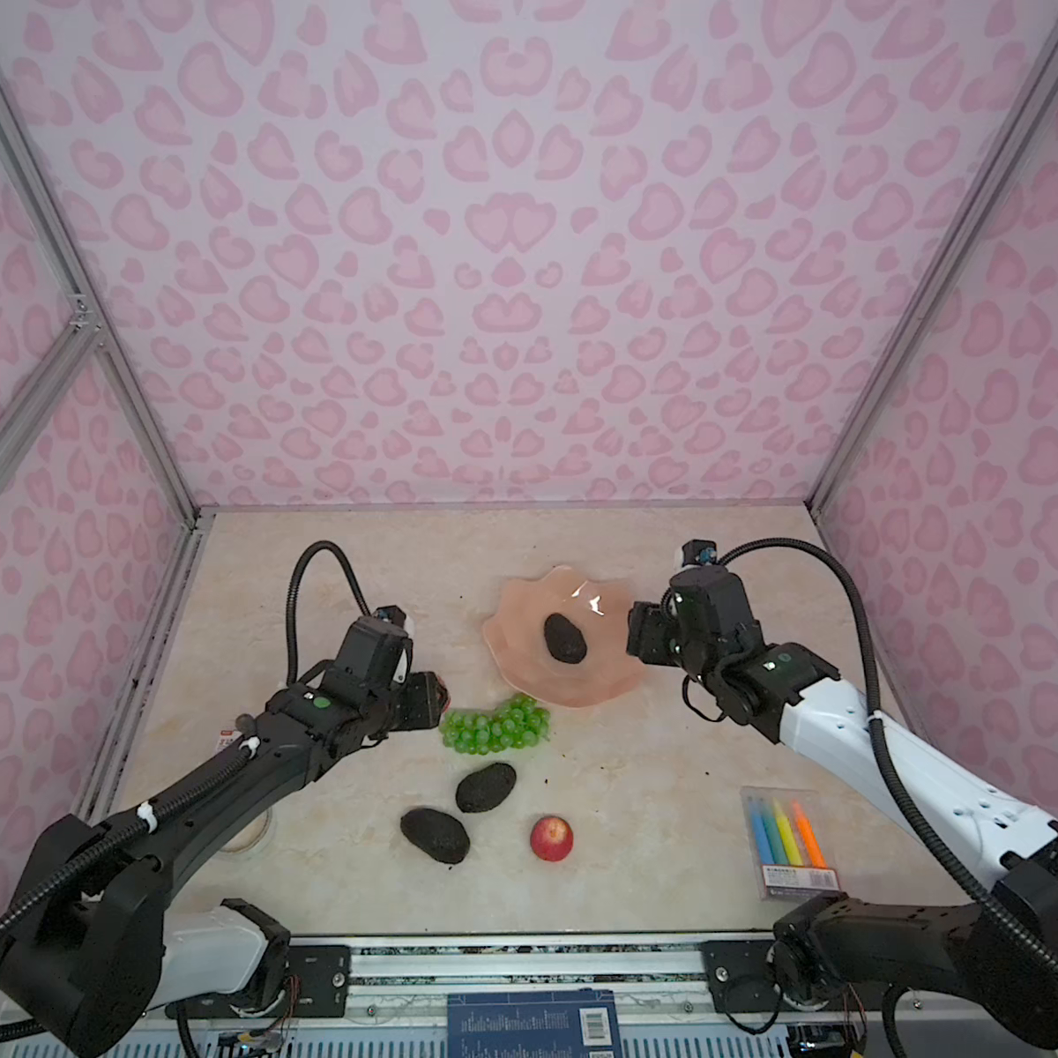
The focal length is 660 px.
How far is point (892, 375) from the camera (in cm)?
102.4
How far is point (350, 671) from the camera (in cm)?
66.2
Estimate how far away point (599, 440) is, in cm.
115.9
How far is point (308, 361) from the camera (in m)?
1.04
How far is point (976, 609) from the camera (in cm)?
91.0
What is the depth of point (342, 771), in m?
0.91
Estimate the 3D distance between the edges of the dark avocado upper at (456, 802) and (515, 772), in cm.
8.6
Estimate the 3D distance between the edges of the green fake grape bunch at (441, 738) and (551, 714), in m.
0.16
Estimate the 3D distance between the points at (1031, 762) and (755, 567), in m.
0.46
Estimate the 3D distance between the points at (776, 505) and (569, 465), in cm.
40.6
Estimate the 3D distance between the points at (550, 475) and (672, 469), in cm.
22.2
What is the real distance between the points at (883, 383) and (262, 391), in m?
0.99
